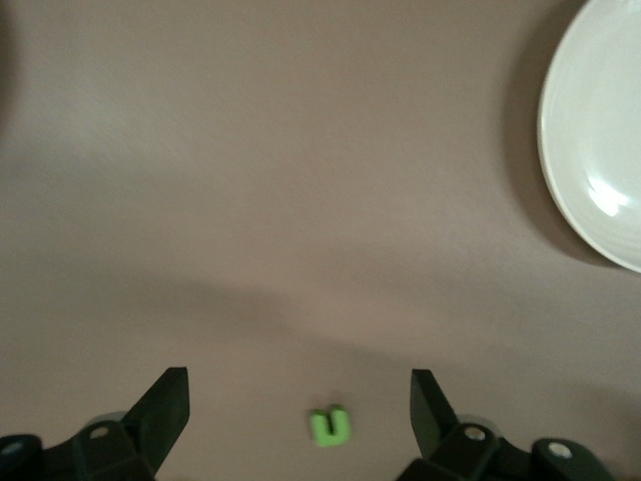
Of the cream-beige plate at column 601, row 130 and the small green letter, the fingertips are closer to the small green letter.
